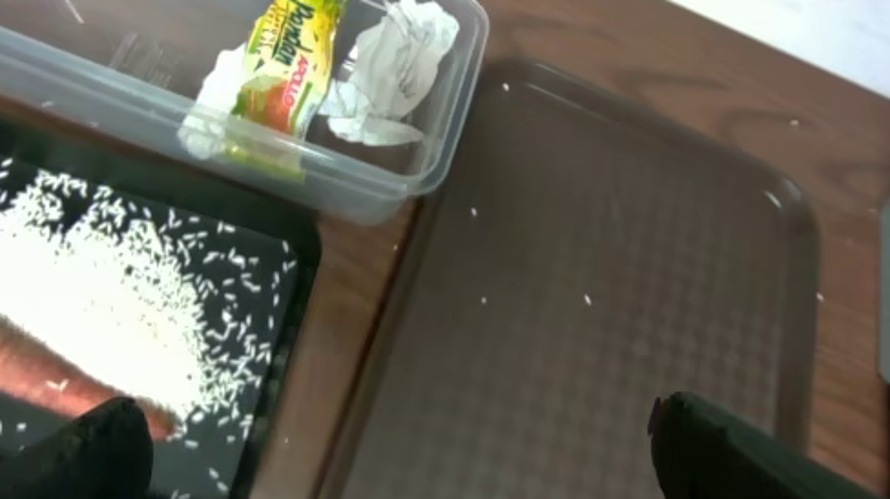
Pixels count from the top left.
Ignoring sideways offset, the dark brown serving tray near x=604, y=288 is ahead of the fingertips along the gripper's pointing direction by 28.0 cm.
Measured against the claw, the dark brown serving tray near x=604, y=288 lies right.
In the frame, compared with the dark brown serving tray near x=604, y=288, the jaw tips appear lower.
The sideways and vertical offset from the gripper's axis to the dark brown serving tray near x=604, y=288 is 14.6 cm to the right and 15.4 cm down.
